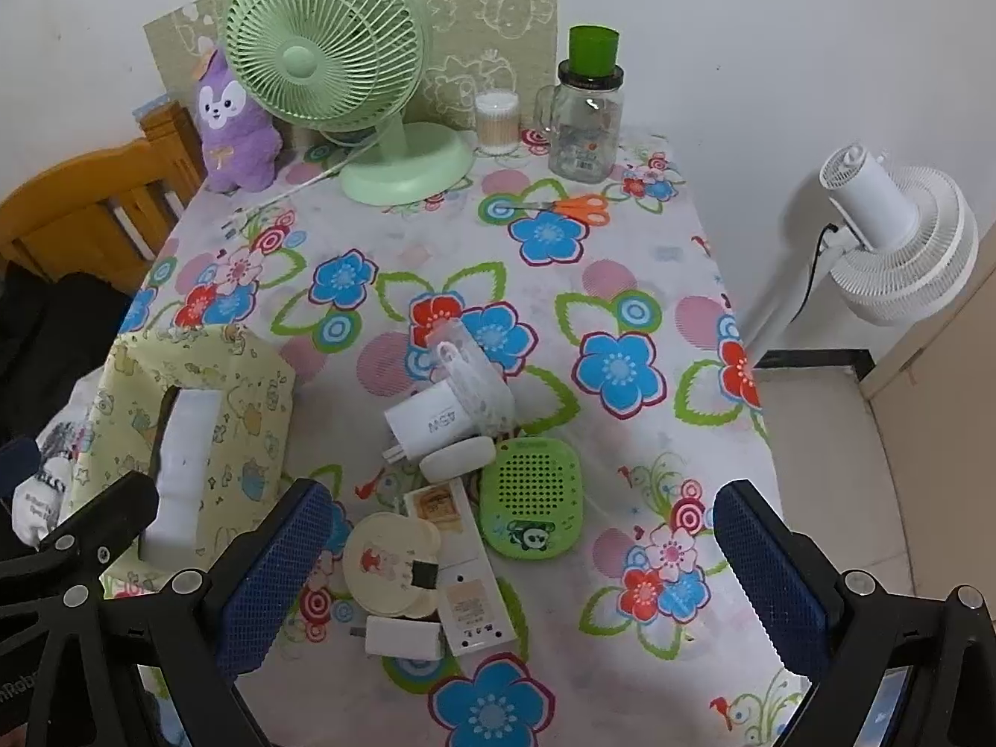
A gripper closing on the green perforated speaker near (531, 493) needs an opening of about 7.4 centimeters.
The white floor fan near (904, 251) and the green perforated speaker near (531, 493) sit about 63.2 centimeters from each other.
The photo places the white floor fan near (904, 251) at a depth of 48.8 centimeters.
